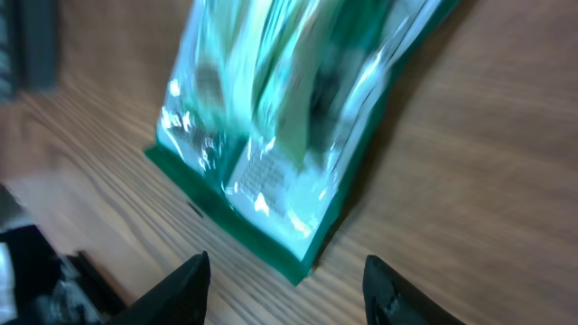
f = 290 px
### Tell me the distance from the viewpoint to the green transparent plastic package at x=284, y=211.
153mm

